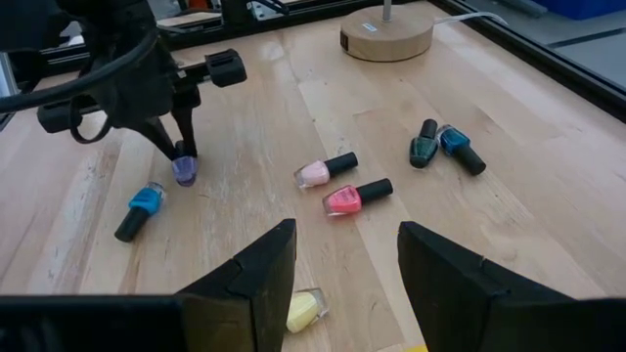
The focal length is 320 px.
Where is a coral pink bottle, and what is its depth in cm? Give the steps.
Position in the image: (344, 201)
Endpoints: (323, 204), (392, 191)
Size in the image = √((392 - 323)² + (204 - 191)²) = 70 px
Real size ≈ 6.2 cm
Depth = focal length × real size / size in the image = 320 × 6.2 / 70 = 28.3 cm
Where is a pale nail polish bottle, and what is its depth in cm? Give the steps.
Position in the image: (314, 175)
Endpoints: (295, 180), (357, 159)
Size in the image = √((357 - 295)² + (180 - 159)²) = 65 px
Real size ≈ 6.3 cm
Depth = focal length × real size / size in the image = 320 × 6.3 / 65 = 31.0 cm
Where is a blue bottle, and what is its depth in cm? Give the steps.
Position in the image: (453, 141)
Endpoints: (454, 158), (469, 140)
Size in the image = √((469 - 454)² + (158 - 140)²) = 23 px
Real size ≈ 2.3 cm
Depth = focal length × real size / size in the image = 320 × 2.3 / 23 = 32.0 cm
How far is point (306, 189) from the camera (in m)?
0.305
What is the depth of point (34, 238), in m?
0.296
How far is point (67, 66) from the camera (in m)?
0.544
